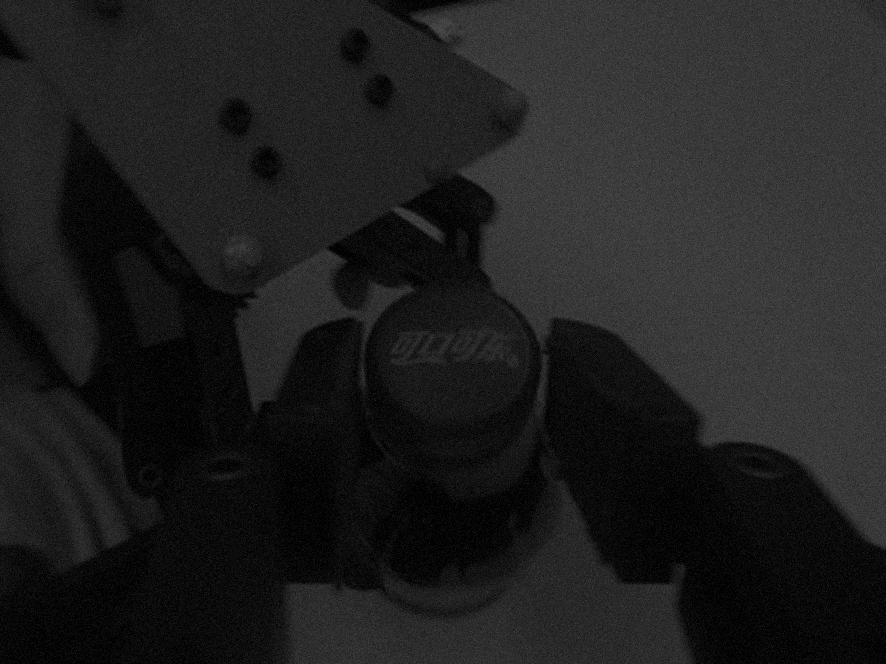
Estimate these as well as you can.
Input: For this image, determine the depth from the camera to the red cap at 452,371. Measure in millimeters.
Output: ~89 mm
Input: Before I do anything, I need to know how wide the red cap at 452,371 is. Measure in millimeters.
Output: ~25 mm
